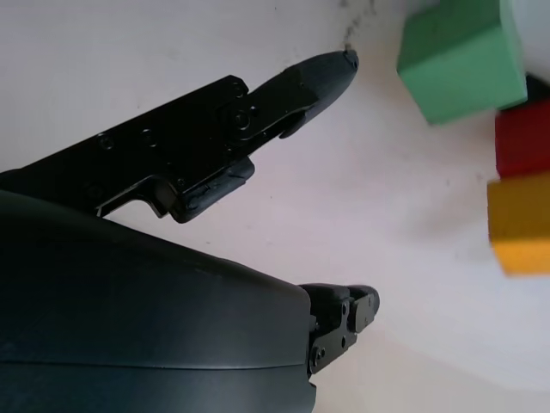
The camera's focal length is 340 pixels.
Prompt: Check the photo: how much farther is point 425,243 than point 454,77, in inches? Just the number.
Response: 8.7

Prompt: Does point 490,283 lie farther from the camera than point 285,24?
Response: yes

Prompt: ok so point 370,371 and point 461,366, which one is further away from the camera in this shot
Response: point 370,371

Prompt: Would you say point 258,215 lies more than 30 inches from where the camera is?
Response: no

